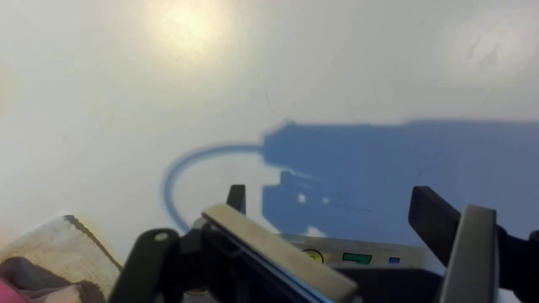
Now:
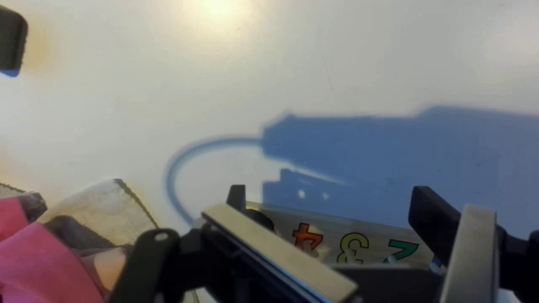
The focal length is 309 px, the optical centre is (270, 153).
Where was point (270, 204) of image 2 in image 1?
hidden
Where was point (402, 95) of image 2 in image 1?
[338, 113]
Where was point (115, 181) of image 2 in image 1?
[65, 217]
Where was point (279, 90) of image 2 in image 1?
[220, 117]
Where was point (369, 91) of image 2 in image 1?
[306, 112]
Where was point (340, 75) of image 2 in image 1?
[277, 99]
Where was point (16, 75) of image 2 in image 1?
out of view
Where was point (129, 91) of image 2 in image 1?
[74, 128]
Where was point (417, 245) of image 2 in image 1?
[370, 256]
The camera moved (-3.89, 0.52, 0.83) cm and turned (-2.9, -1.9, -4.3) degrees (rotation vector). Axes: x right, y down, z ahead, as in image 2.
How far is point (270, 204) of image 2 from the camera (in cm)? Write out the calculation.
Same point in image 1: hidden, so can't triangulate
Estimated depth ≈ 29.2 cm
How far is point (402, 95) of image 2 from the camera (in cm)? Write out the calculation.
Same point in image 1: (338, 113)
Lens distortion: small
With the camera's turn undone = (338, 113) rotated by (2.9, 1.9, 4.3) degrees = (353, 102)
Disparity in x = 353 - 402 = -49 px
Pixels from centre = 353 - 270 = 83 px
Depth = (focal length · move right - pixels from centre · move ahead) / disparity = (309 · (-3.89) - 83 · 0.83) / (-49) = (-1202.01 - 68.89) / (-49) = -1270.9 / (-49) = 25.9 cm
